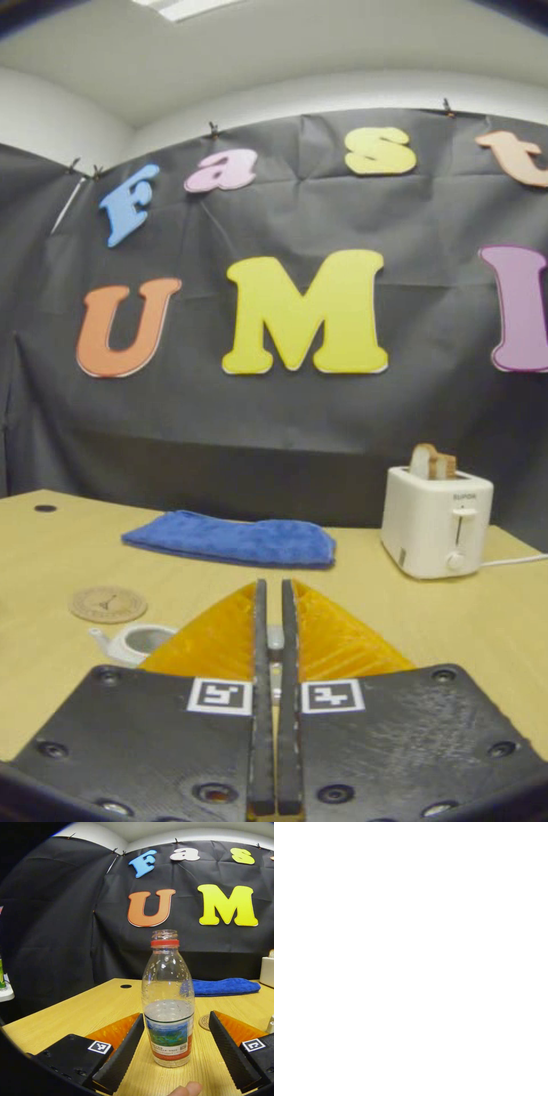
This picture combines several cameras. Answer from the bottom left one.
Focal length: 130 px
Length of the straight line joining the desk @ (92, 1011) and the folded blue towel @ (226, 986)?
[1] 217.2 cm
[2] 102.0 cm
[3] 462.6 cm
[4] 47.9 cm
[4]
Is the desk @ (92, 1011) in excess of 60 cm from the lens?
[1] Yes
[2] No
[2]
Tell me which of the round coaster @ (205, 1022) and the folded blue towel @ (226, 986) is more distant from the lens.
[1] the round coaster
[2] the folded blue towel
[2]
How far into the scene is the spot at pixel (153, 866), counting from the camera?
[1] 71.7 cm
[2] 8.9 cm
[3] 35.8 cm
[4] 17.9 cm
[1]
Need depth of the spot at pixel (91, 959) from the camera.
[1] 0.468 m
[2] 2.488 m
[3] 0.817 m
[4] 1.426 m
[3]
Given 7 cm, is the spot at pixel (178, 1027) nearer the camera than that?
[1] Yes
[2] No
[2]
